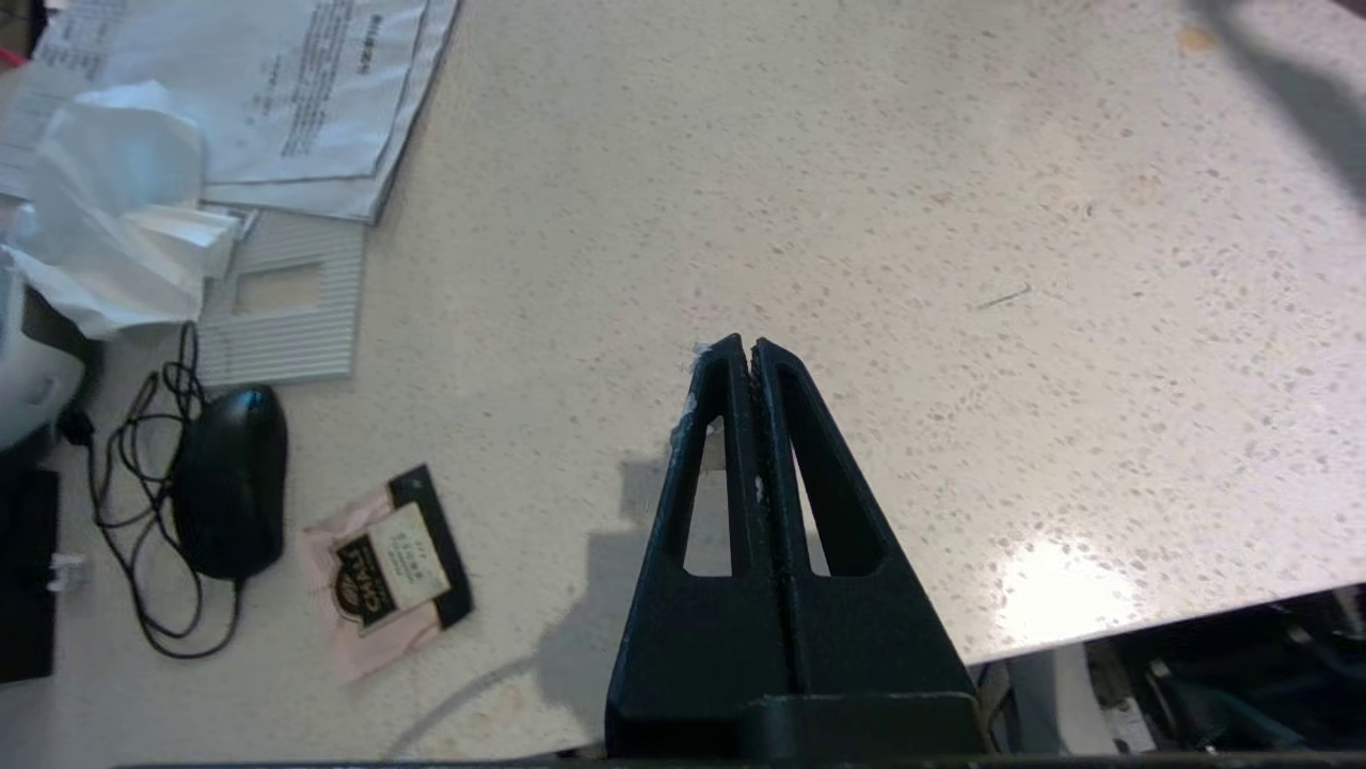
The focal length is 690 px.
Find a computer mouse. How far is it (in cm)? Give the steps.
Position in the image: (235, 441)
Opposite edges: (223, 578), (232, 392)
Size in the image = sqrt((232 - 223)**2 + (578 - 392)**2) = 186 px
Real size ~ 11.3 cm
Depth = focal length * real size / size in the image = 690 * 11.3 / 186 = 41.9 cm
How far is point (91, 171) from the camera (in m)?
0.49
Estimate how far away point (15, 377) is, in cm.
43.8
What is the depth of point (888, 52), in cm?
36.7
